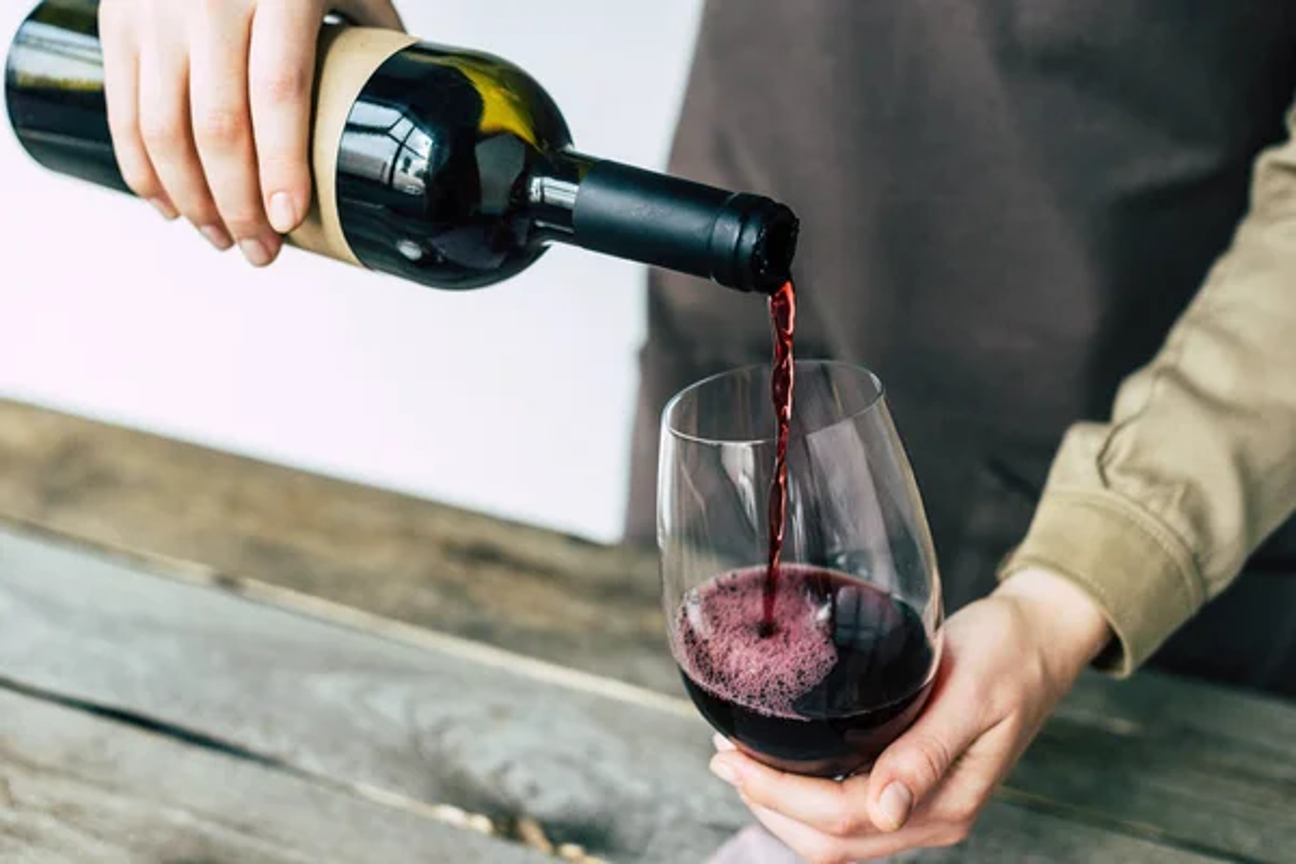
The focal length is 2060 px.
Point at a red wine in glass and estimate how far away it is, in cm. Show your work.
Location: (804, 666)
Edge pixels: (672, 633), (925, 696)
Size in the image = sqrt((925 - 672)^2 + (696 - 633)^2) = 261 px
Actual size: about 8.5 cm
Depth = focal length * actual size / size in the image = 2060 * 8.5 / 261 = 67.1 cm
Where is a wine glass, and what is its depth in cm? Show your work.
Location: (821, 582)
Edge pixels: (761, 370), (834, 776)
Size in the image = sqrt((834 - 761)^2 + (776 - 370)^2) = 413 px
Actual size: about 13.4 cm
Depth = focal length * actual size / size in the image = 2060 * 13.4 / 413 = 66.8 cm
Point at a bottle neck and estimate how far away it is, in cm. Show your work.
Location: (664, 221)
Edge pixels: (528, 186), (793, 253)
Size in the image = sqrt((793 - 528)^2 + (253 - 186)^2) = 273 px
Actual size: about 8.6 cm
Depth = focal length * actual size / size in the image = 2060 * 8.6 / 273 = 64.9 cm
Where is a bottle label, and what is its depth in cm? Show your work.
Location: (331, 122)
Edge pixels: (316, 253), (359, 29)
Size in the image = sqrt((359 - 316)^2 + (253 - 29)^2) = 228 px
Actual size: about 8.0 cm
Depth = focal length * actual size / size in the image = 2060 * 8.0 / 228 = 72.3 cm
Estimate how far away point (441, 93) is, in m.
0.712
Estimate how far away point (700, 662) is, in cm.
68.2
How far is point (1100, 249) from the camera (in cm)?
92.4
